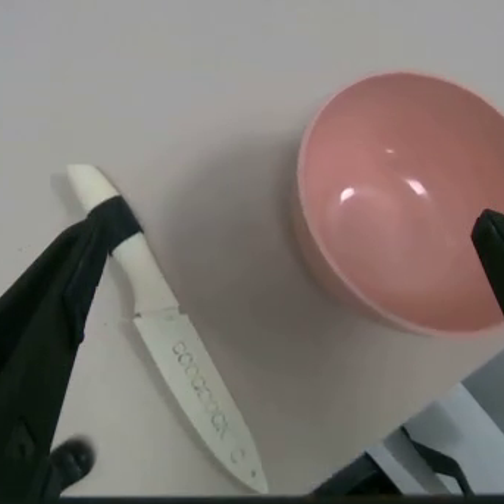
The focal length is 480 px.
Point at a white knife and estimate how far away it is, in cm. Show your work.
Pixel: (165, 326)
Edge pixels: (145, 341), (187, 318)
Apparent span = sqrt((187 - 145)**2 + (341 - 318)**2) = 48 px
Actual span ~ 2.6 cm
Depth = focal length * actual span / apparent span = 480 * 2.6 / 48 = 26.0 cm
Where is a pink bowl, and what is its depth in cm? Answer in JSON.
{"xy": [416, 157], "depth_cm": 31.3}
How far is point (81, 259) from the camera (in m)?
0.109
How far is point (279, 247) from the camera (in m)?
0.308
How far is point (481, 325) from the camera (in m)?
0.242
